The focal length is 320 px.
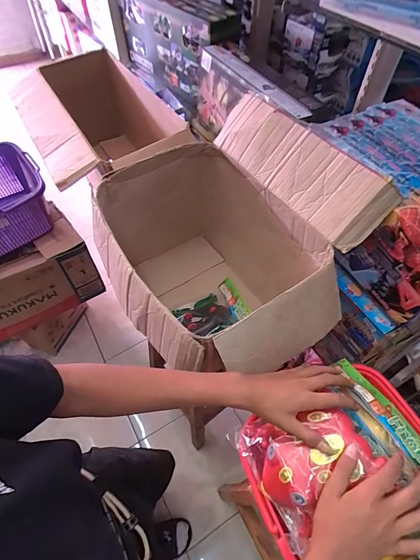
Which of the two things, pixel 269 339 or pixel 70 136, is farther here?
pixel 70 136

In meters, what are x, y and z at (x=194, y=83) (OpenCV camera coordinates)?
(-0.050, -0.619, 1.015)

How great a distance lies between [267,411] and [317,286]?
221mm

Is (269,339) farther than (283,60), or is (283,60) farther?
(283,60)

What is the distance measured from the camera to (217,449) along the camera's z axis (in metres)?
1.284

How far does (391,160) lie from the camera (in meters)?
0.611

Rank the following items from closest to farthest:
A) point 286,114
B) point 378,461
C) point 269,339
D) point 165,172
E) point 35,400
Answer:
point 35,400 → point 378,461 → point 269,339 → point 286,114 → point 165,172

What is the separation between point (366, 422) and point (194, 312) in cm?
45.2

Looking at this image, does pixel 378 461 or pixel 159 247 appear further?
pixel 159 247

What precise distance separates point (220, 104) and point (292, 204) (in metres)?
0.437

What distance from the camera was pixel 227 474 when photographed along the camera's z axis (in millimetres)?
1227

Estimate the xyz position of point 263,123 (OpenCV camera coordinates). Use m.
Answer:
(0.110, -0.321, 0.662)

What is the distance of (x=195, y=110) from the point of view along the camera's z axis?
108.9 cm

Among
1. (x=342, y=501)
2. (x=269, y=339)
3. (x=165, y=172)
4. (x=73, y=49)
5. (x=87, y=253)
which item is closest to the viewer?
(x=342, y=501)

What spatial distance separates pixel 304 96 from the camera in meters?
0.727

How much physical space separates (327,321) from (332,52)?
30.62 inches

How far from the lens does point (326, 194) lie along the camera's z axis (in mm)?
586

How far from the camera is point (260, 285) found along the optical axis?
0.899 meters

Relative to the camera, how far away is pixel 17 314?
3.787 ft

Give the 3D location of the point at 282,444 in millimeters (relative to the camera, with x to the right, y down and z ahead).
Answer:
(99, 225, 442)

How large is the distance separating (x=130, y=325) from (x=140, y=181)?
102.8 cm

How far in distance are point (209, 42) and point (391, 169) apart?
0.610 metres

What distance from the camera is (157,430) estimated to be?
1295 mm
